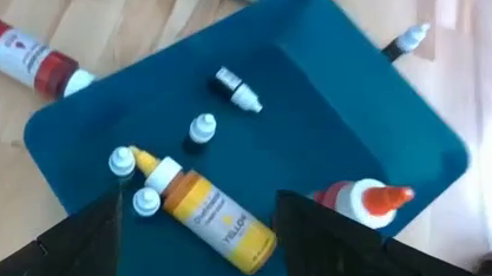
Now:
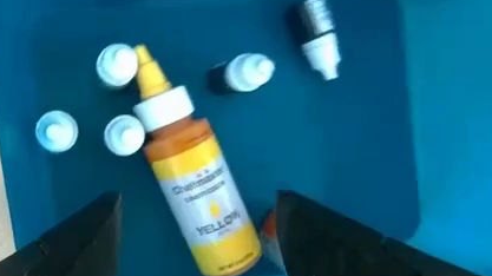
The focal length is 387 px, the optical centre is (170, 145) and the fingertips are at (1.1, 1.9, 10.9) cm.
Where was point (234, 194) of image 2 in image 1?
[234, 205]
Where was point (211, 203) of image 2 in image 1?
[223, 217]
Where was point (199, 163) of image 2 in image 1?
[201, 196]
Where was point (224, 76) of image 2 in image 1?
[190, 138]
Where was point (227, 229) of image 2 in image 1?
[242, 229]
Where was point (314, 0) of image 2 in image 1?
[220, 72]
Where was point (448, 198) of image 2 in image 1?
[389, 144]
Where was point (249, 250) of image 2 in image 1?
[265, 237]
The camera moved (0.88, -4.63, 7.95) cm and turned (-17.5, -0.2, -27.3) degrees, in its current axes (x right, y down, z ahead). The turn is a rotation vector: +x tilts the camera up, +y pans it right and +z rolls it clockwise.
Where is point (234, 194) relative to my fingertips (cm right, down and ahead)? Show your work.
In image 1: (234, 205)
Lens distortion: small
With the camera's turn undone = (234, 205) rotated by (17.5, 0.2, 27.3) degrees = (228, 113)
Parallax in y = 113 − 194 = -81 px
Pixels from centre = 113 − 145 = -32 px
Depth = (focal length × move down − pixels from centre × move ahead) ÷ parallax = (387 × (-4.63) − (-32) × 7.95) ÷ (-81) = (-1791.81 − (-254.4)) ÷ (-81) = -1537.41 ÷ (-81) = 19.0 cm
Right of the camera = (x − centre x) × depth ÷ focal length = (234 − 170) × 19.0 ÷ 387 = 3.1 cm
Down from the camera = (y − centre y) × depth ÷ focal length = (194 − 145) × 19.0 ÷ 387 = 2.4 cm
Offset = (right, down, depth) − fingertips = (3.1, 2.4, 19.0) − (1.1, 1.9, 10.9) = (2.0, 0.5, 8.1) cm
If I closed now, would that point be between the fingertips? no
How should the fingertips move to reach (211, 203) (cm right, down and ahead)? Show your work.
In image 1: (223, 217)
Lens distortion: small
With the camera's turn undone = (223, 217) rotated by (17.5, 0.2, 27.3) degrees = (213, 119)
Parallax in y = 119 − 203 = -84 px
Pixels from centre = 119 − 145 = -26 px
Depth = (focal length × move down − pixels from centre × move ahead) ÷ parallax = (387 × (-4.63) − (-26) × 7.95) ÷ (-84) = (-1791.81 − (-206.7)) ÷ (-84) = -1585.11 ÷ (-84) = 18.9 cm
Right of the camera = (x − centre x) × depth ÷ focal length = (211 − 170) × 18.9 ÷ 387 = 2.0 cm
Down from the camera = (y − centre y) × depth ÷ focal length = (203 − 145) × 18.9 ÷ 387 = 2.8 cm
Offset = (right, down, depth) − fingertips = (2.0, 2.8, 18.9) − (1.1, 1.9, 10.9) = (0.9, 0.9, 8.0) cm
If I closed now, would that point be between the fingertips? no
